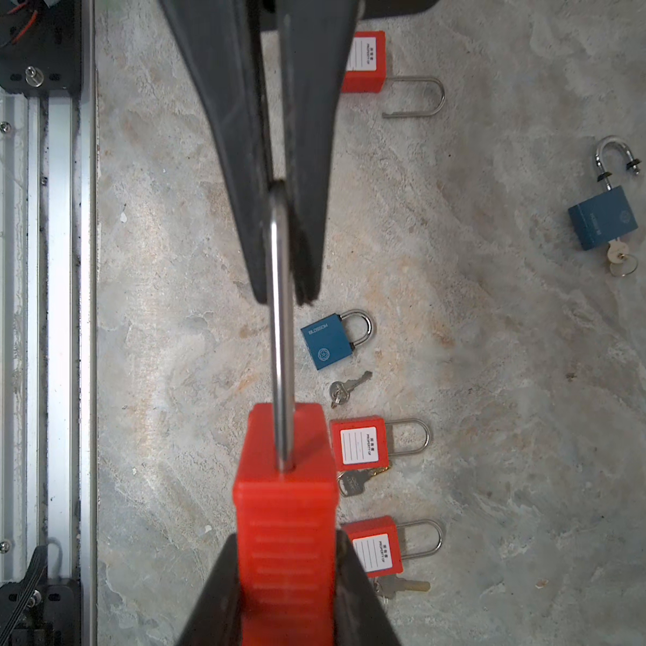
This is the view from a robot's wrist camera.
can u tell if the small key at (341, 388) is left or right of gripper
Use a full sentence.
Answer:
With the gripper as reference, the small key at (341, 388) sits to the right.
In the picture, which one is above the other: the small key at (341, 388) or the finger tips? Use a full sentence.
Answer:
In the picture, the small key at (341, 388) is above the finger tips.
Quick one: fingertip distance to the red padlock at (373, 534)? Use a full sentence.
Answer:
The gap from the gripper tips to the red padlock at (373, 534) is around 25.2 cm.
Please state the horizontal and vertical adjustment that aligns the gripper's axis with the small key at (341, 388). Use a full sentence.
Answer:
The in-plane displacement from the gripper axis to the small key at (341, 388) amounts to 6.0 cm right and 9.3 cm down.
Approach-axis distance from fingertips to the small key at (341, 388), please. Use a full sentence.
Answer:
The along-axis distance from the fingertips to the small key at (341, 388) works out to 21.6 cm.
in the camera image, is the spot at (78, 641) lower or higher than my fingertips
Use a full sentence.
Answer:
The spot at (78, 641) is lower in the camera image.
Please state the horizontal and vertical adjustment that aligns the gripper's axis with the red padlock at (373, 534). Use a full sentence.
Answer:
To center the red padlock at (373, 534) on the tool axis, the gripper moves 8.5 cm right and 18.6 cm down.
